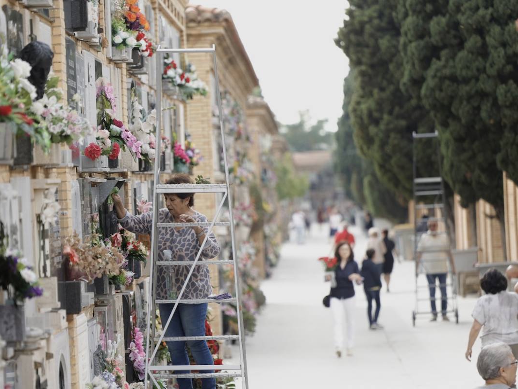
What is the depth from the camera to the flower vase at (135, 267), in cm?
1950.0
